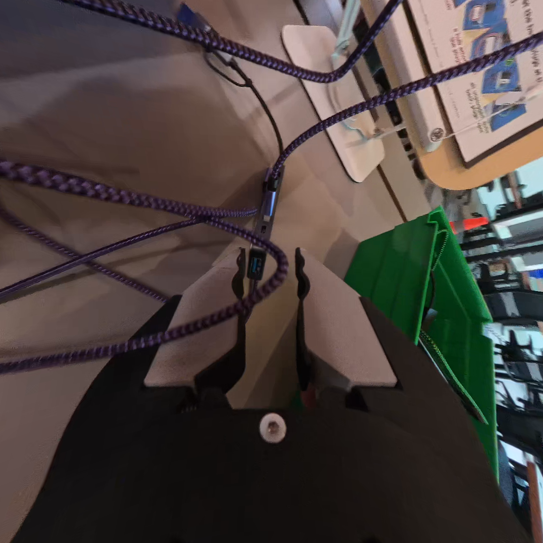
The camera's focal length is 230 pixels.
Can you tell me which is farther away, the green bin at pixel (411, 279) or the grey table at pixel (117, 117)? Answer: the green bin
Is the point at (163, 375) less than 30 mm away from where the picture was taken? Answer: nope
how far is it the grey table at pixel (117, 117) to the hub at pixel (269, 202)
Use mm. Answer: about 122 mm
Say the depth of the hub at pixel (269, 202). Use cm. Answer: about 19.8 cm
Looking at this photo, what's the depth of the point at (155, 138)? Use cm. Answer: about 17.3 cm
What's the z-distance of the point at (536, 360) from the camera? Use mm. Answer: about 2570 mm
